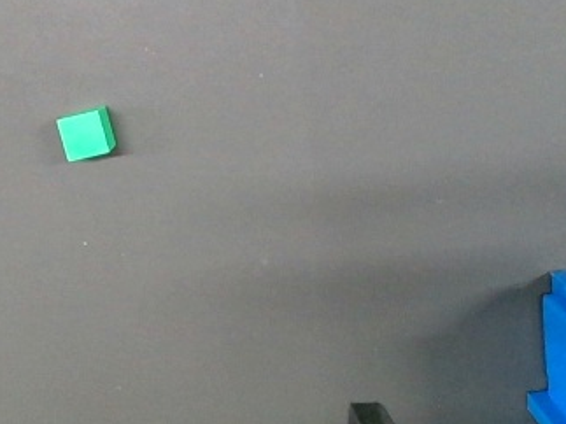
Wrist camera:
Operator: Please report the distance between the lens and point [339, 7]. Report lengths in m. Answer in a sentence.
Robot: Along the camera's viewing axis, point [339, 7] is 0.552 m out.
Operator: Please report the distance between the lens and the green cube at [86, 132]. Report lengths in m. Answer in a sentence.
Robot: Along the camera's viewing axis, the green cube at [86, 132] is 0.532 m out.
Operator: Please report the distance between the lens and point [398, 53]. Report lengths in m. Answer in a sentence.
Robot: Along the camera's viewing axis, point [398, 53] is 0.566 m out.
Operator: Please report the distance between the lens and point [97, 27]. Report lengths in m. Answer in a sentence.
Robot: Along the camera's viewing axis, point [97, 27] is 0.542 m out.
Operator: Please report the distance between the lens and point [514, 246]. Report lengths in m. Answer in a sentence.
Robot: Along the camera's viewing axis, point [514, 246] is 0.619 m out.
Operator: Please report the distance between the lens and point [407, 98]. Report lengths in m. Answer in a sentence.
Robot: Along the camera's viewing axis, point [407, 98] is 0.577 m out.
